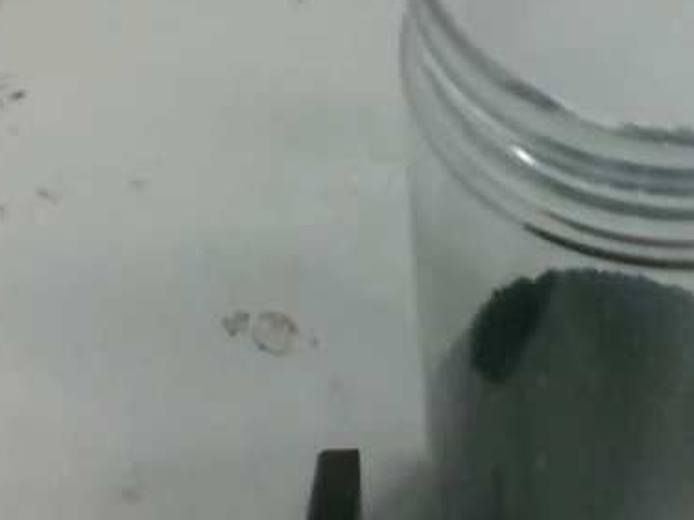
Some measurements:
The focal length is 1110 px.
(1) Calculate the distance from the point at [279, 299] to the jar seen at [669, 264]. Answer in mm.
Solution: 196 millimeters.
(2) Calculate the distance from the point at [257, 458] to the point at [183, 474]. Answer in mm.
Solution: 19 millimeters.
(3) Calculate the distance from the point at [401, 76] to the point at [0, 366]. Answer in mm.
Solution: 146 millimeters.
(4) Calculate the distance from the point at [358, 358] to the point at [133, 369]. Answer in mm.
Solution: 60 millimeters.
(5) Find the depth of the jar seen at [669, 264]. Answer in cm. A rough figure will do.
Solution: 12 centimeters.
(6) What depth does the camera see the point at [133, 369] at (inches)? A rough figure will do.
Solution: 12 inches.
